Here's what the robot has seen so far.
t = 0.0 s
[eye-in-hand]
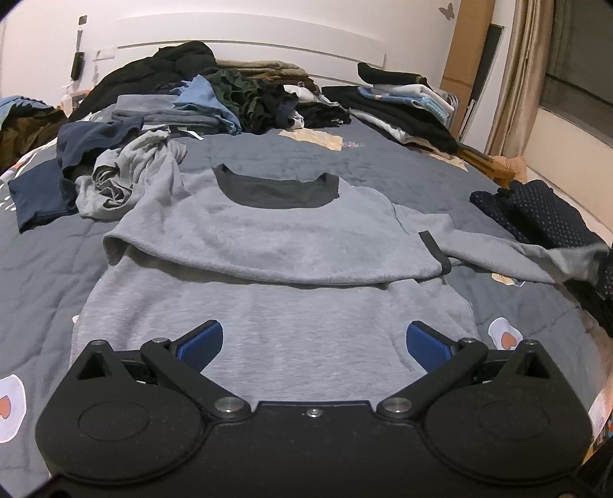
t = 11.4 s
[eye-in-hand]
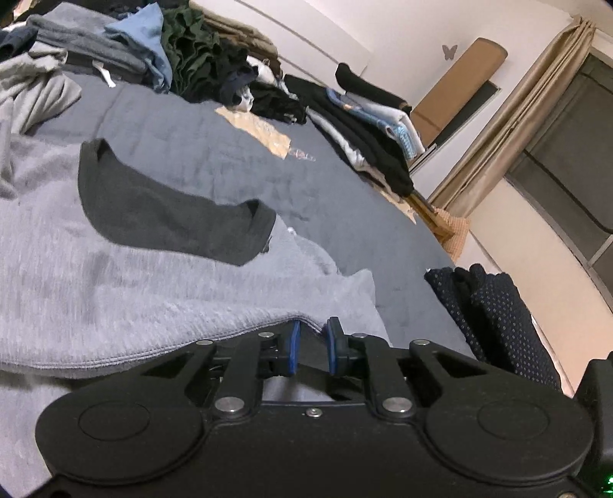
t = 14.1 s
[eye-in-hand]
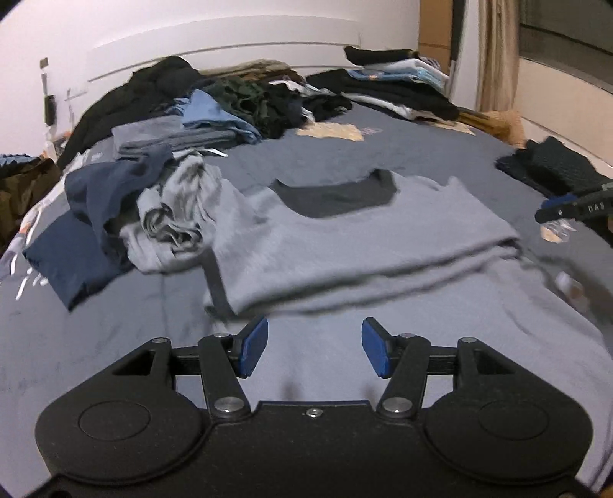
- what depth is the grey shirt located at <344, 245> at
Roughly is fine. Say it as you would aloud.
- fourteen inches
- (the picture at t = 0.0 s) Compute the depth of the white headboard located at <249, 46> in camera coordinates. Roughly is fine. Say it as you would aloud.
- fifty-two inches
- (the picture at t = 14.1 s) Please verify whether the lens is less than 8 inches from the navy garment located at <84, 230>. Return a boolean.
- false
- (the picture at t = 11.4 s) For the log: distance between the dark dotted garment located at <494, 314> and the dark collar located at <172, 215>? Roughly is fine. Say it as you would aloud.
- twenty inches
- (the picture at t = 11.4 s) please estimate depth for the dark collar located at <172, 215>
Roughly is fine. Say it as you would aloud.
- ten inches
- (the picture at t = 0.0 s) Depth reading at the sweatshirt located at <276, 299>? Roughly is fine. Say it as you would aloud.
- eleven inches
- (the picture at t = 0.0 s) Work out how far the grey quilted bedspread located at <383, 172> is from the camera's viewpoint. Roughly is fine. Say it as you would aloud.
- twenty-seven inches
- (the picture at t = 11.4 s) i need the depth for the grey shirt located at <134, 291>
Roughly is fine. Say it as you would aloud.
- seven inches
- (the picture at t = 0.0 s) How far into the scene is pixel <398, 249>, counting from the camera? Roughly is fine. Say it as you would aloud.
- fourteen inches
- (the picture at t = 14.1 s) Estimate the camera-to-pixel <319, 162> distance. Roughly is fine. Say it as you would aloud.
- twenty-three inches
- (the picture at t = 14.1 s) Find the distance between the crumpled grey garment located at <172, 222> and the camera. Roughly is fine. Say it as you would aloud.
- fourteen inches
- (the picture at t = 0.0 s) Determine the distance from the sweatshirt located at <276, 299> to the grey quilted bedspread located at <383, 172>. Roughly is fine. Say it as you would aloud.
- twenty inches
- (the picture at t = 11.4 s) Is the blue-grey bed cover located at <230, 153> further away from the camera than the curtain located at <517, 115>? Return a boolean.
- false
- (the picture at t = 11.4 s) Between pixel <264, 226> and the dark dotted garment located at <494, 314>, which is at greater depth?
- the dark dotted garment located at <494, 314>
